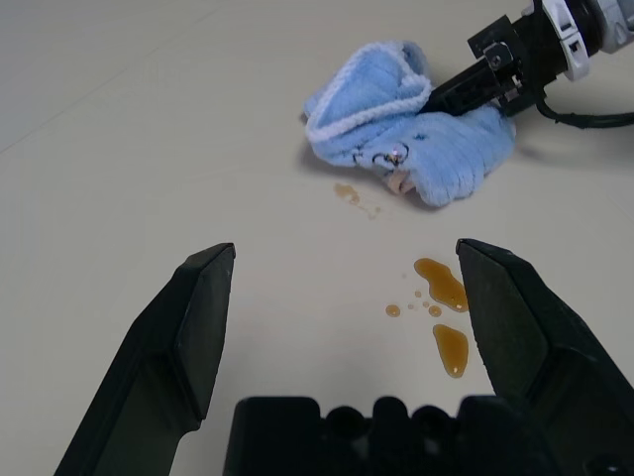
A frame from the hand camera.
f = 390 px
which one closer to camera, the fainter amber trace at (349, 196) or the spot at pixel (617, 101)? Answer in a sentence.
It's the fainter amber trace at (349, 196).
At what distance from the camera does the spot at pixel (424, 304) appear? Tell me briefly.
Approximately 0.262 meters.
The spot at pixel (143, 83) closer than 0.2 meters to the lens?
no
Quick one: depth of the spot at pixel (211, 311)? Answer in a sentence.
It's about 0.103 meters away.
